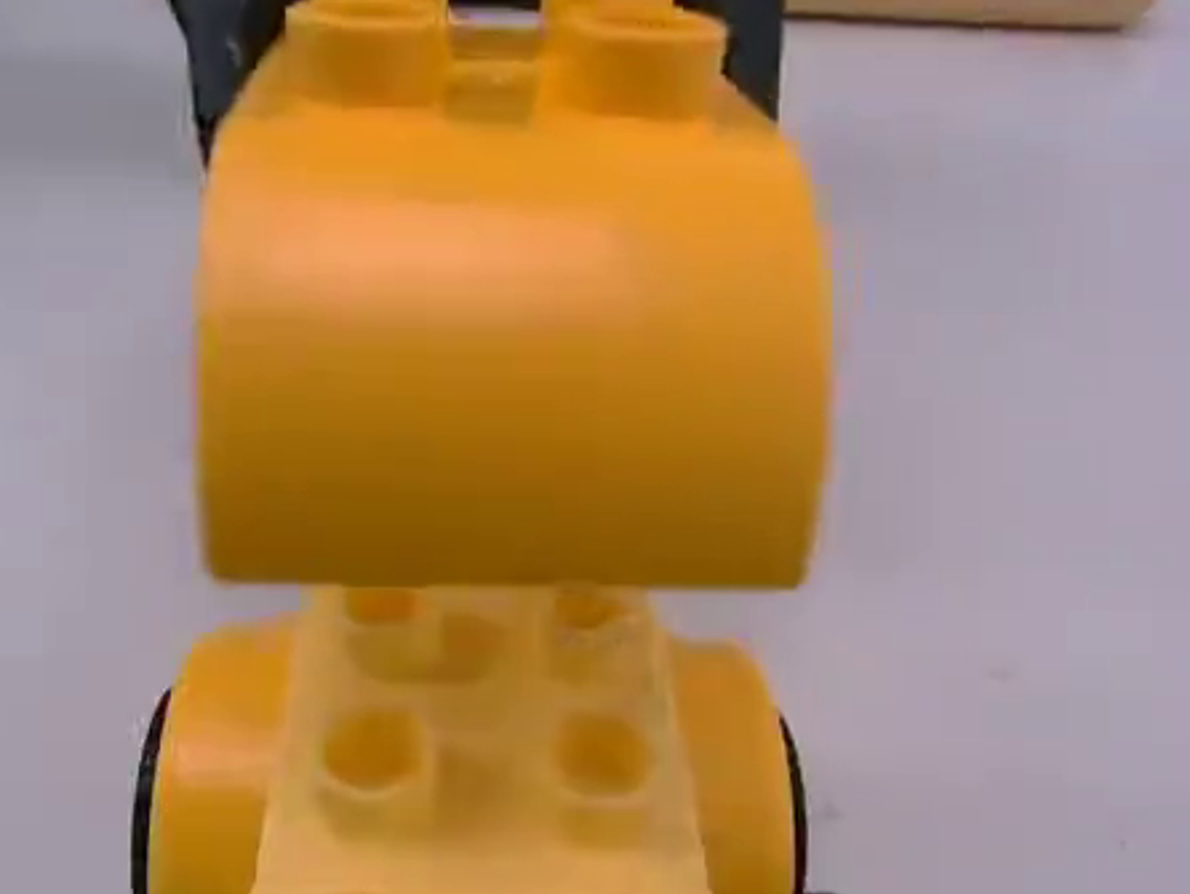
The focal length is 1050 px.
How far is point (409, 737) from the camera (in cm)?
7.9
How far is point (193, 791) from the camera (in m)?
0.087
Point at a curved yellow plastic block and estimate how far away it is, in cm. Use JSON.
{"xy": [513, 262], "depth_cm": 5.5}
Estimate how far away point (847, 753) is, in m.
0.135
